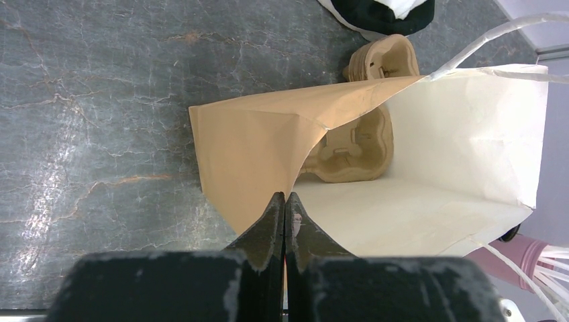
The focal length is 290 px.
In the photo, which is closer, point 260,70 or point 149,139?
point 149,139

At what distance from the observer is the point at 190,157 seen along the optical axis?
14.06 inches

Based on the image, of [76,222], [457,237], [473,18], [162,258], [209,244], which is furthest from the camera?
[473,18]

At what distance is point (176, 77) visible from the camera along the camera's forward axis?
33.7cm

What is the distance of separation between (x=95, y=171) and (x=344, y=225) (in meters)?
0.267

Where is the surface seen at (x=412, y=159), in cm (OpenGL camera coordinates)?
(13.5, 0.2, -31.7)

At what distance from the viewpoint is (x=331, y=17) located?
1.411 feet

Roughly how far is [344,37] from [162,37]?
0.869 ft

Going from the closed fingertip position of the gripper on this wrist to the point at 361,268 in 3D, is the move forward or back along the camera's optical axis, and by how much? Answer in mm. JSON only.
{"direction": "back", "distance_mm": 117}

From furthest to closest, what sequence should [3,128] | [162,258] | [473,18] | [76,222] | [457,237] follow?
[473,18]
[76,222]
[3,128]
[457,237]
[162,258]

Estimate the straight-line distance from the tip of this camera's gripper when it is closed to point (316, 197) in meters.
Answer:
0.164

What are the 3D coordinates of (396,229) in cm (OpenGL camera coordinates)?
(8.8, -5.5, -23.7)

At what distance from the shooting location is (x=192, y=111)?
1.081 ft

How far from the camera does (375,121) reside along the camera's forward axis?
1.122 feet

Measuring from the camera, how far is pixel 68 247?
12.07 inches

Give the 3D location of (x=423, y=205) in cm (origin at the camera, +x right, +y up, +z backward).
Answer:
(12.4, -4.0, -26.7)

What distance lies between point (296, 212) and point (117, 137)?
11.15 inches

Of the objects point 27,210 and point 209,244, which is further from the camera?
point 209,244

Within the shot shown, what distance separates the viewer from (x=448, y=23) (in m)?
0.566

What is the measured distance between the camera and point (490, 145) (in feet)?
0.824

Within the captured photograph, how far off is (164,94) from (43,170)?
0.142 meters

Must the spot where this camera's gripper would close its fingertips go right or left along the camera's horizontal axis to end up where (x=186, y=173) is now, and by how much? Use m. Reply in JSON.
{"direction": "left", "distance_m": 0.125}

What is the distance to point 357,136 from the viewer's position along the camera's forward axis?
0.365 m

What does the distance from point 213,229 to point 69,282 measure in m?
0.368

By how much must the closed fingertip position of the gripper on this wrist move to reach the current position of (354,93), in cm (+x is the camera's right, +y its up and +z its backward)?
(3.7, 5.5, -0.5)

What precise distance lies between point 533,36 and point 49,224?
1.054 meters
